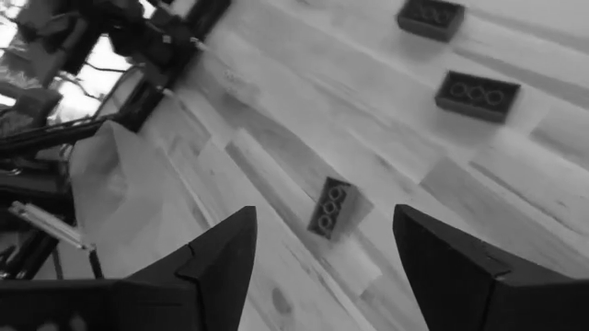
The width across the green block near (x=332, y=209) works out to thirty-nine millimetres.
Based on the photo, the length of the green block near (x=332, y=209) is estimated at sixty-six millimetres.
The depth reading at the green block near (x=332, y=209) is three hundred twenty millimetres.
